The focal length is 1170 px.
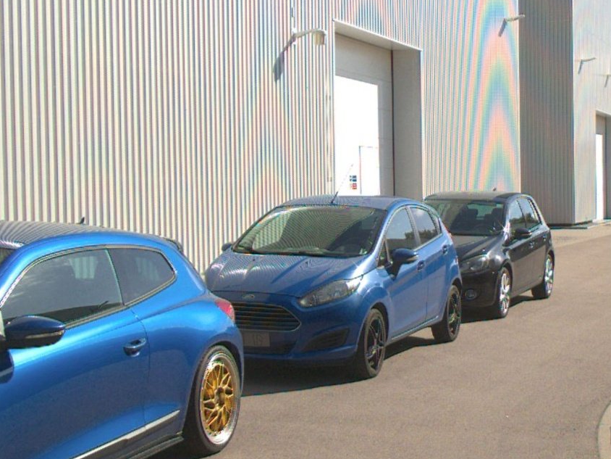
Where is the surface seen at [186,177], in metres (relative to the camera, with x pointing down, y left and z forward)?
(-0.69, 1.64, 16.39)

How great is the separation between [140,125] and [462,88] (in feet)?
49.1

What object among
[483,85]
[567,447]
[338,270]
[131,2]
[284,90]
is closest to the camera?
[567,447]

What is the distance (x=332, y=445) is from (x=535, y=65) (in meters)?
37.0

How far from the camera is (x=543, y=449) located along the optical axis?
7.25 m

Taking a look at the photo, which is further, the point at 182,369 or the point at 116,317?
the point at 182,369

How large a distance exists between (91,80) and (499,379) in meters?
6.83

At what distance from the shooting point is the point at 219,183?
1727 centimetres

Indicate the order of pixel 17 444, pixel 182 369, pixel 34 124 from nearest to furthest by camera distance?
pixel 17 444
pixel 182 369
pixel 34 124

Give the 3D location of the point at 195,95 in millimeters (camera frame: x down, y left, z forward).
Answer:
(-1794, 1544, 16568)

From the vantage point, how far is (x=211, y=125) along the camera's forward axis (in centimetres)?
1701

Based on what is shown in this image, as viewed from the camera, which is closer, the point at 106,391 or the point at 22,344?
the point at 22,344

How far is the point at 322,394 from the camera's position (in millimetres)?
9101

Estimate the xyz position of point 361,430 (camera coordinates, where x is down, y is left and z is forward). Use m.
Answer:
(1.28, -0.38, 7.86)

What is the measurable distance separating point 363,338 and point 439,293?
2.06 metres

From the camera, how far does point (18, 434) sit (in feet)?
17.3

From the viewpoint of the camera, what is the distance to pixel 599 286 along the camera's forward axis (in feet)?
61.5

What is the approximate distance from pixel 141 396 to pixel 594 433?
3.14 m

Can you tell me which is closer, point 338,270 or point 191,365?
point 191,365

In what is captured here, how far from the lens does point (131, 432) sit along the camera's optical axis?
6.13m

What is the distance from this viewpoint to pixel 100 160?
47.4ft

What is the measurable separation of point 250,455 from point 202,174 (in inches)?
391

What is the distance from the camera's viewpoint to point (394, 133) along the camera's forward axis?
2617cm
